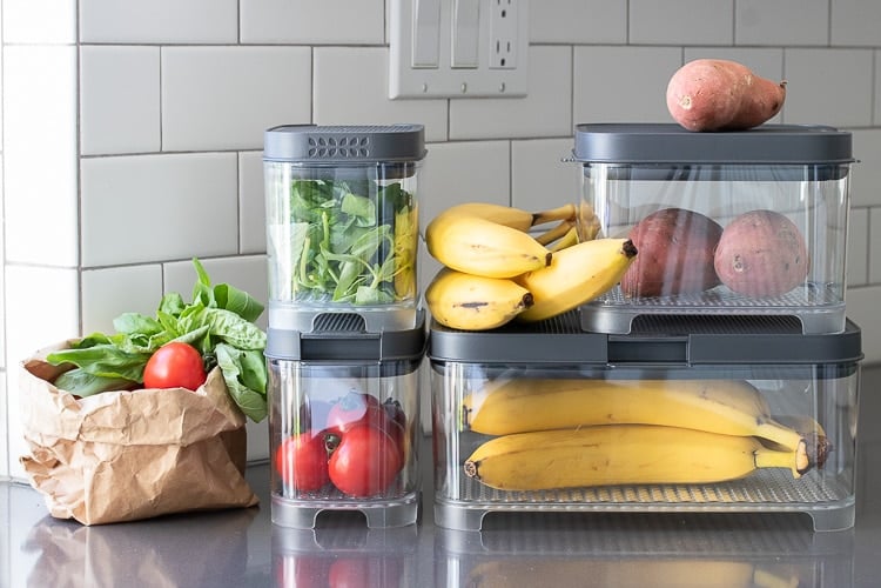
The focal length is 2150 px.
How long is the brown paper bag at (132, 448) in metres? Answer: 0.17 m.
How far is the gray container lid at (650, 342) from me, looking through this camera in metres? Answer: 1.58 m.
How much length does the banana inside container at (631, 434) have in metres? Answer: 0.27 m.
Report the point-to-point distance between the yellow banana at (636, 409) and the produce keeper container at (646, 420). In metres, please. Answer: 0.01 m.
